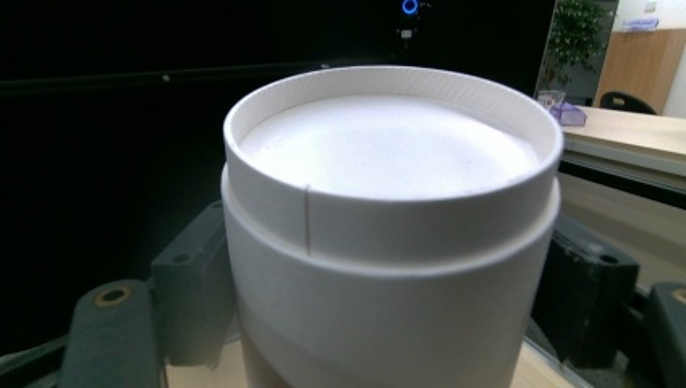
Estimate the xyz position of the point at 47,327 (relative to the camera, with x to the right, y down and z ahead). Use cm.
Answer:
(-96.8, 44.1, 114.6)

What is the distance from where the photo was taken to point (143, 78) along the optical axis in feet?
3.373

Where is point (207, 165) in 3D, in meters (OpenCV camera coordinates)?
(-0.459, -0.094, 1.197)

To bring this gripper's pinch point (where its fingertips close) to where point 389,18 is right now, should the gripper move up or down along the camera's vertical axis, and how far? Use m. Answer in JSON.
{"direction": "up", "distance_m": 0.673}

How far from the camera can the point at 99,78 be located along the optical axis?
985 millimetres

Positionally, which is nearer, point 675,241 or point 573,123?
point 675,241

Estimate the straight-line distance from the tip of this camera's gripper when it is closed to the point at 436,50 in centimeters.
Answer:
138.1

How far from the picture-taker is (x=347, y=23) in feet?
4.161

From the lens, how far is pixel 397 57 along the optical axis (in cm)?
140.3

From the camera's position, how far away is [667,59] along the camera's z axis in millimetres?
3242

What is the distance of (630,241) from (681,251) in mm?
142

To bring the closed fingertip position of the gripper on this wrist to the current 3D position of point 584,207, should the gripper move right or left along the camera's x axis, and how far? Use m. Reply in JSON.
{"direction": "right", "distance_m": 0.955}

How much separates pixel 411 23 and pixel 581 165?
80.7cm

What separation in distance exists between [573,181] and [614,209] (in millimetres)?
174

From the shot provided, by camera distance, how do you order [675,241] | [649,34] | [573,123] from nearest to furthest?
[675,241] → [573,123] → [649,34]

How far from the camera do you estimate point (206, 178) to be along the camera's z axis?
3.974 ft

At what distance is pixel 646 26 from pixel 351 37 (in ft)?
12.570

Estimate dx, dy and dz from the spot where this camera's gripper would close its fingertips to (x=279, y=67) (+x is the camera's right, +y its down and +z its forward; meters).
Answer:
(-0.225, -0.437, 1.083)

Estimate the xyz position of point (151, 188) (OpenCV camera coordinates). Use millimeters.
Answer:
(-624, -16, 1142)

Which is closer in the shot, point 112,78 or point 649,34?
point 112,78

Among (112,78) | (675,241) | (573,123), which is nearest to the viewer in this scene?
(112,78)

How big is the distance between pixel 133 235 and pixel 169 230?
0.109m

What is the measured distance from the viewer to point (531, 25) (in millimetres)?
1112

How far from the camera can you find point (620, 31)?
3588mm

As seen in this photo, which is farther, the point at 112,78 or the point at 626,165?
the point at 626,165

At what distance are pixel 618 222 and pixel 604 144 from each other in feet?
0.981

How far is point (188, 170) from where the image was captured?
3.854 ft
